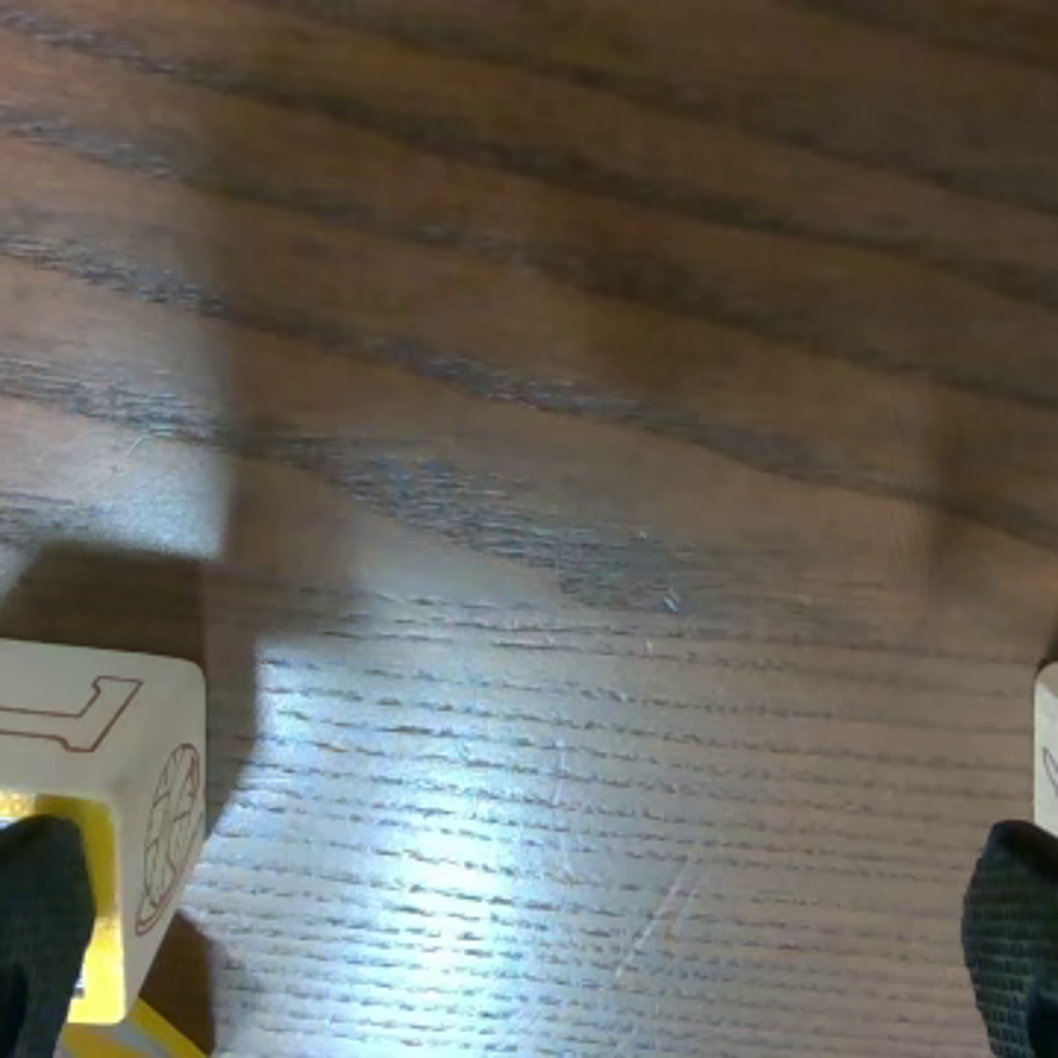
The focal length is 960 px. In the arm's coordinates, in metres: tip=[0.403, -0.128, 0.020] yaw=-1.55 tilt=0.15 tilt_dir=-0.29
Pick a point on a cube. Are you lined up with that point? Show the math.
Cube: pixel (57, 730)
Going straight down, the gripper lands at: (501, 716)
Offset right in the image ≈ -0.050 m
Offset up in the image ≈ 0.007 m
Image right, in the arm's axes = (cos(yaw), sin(yaw)) = (cos(-1.55), sin(-1.55)) = (0.021, -1.000)
Image up, in the arm's axes = (-sin(yaw), cos(yaw)) = (1.000, 0.021)
Move = offset right · image right + offset up · image up = -0.050 · (0.021, -1.000) + 0.007 · (1.000, 0.021) = (0.006, 0.050) m
Target = tip + move = (0.403, -0.128) + (0.006, 0.050) = (0.409, -0.078) m
Distance to move = √(0.006² + 0.050²) = 0.050 m
Lined up (within 0.02 m)? 0.050 ≥ 0.02, so no
